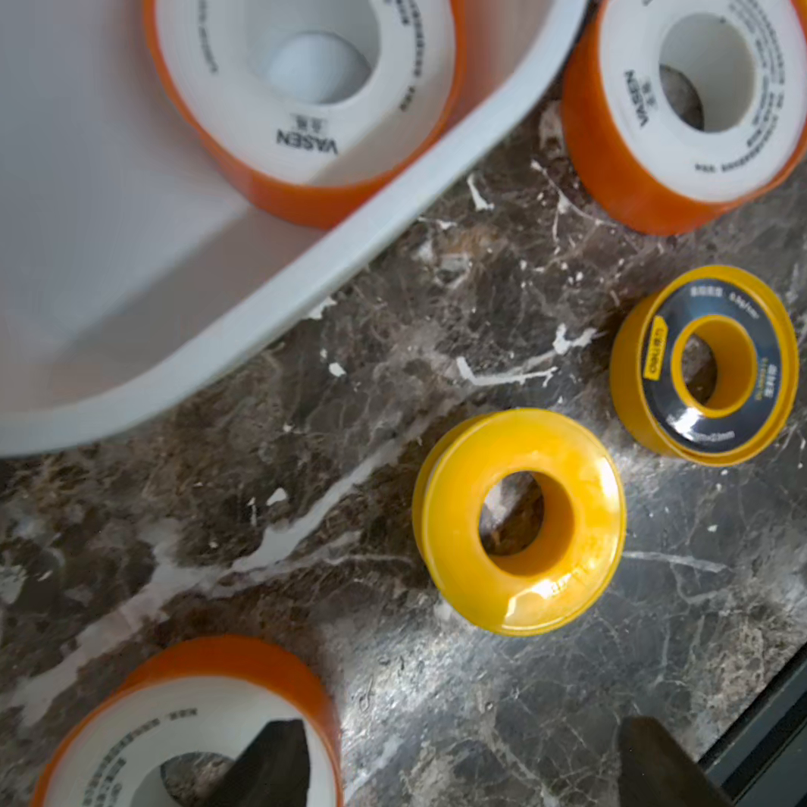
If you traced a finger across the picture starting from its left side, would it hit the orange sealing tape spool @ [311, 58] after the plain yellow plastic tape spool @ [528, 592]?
No
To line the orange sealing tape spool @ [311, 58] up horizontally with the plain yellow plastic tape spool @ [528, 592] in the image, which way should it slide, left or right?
Right
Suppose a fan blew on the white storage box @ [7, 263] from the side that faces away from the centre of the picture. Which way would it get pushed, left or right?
Right
